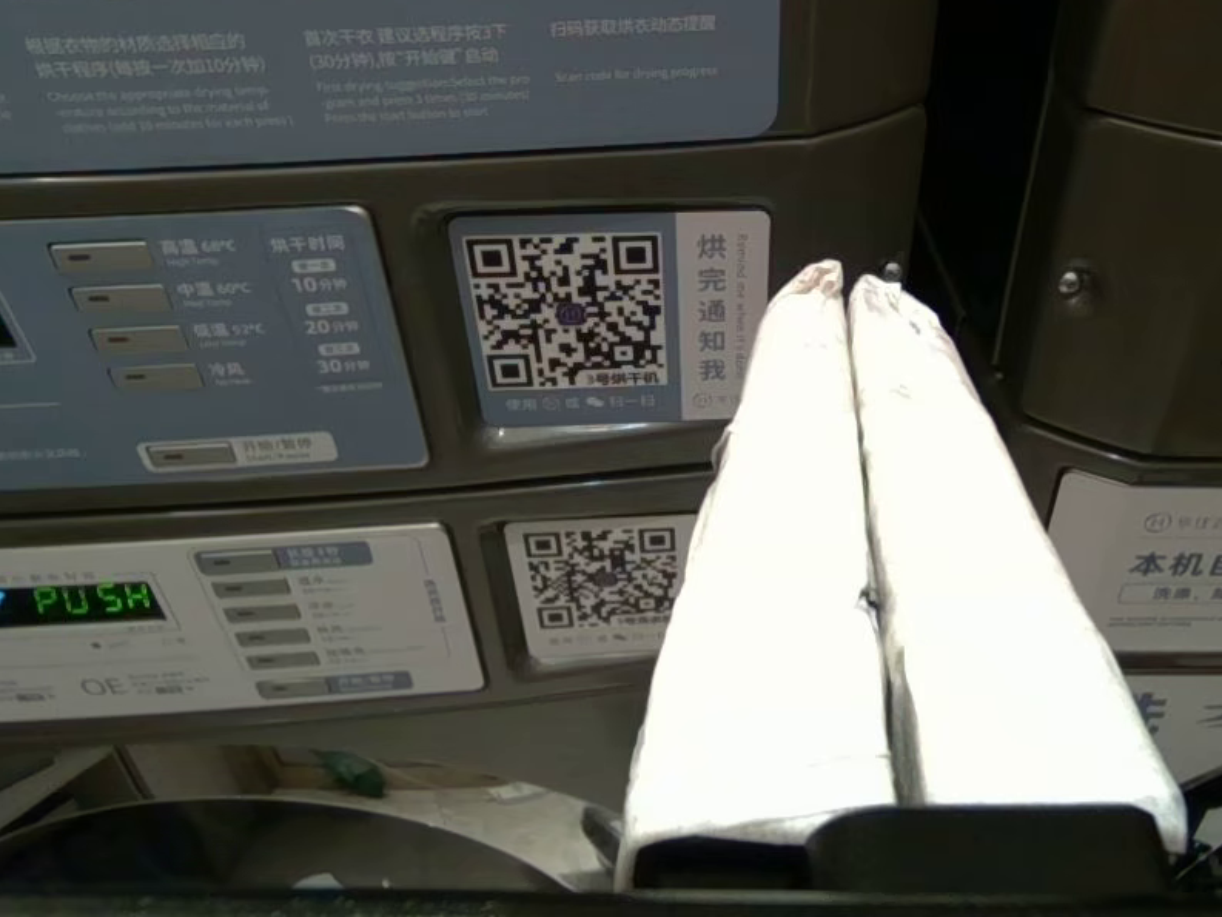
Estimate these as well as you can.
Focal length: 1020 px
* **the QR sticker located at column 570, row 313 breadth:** 61 mm
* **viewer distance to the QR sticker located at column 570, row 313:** 333 mm
